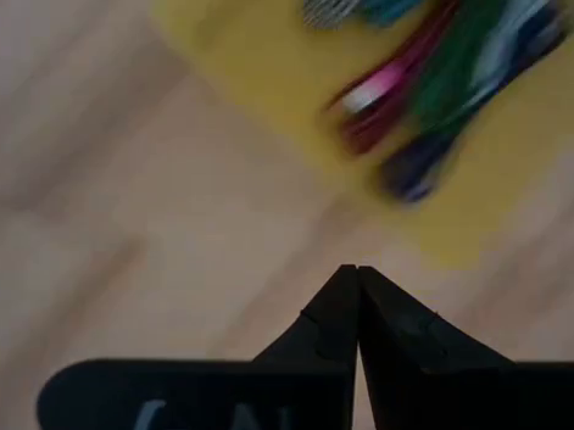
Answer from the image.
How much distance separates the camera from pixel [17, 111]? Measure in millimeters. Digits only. 212
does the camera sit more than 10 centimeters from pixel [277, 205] yes
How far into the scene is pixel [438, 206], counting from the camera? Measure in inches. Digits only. 10.2
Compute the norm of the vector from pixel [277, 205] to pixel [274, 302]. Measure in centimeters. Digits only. 6.3
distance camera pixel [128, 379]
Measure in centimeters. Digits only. 3.6
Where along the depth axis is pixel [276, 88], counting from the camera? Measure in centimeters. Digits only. 22.9
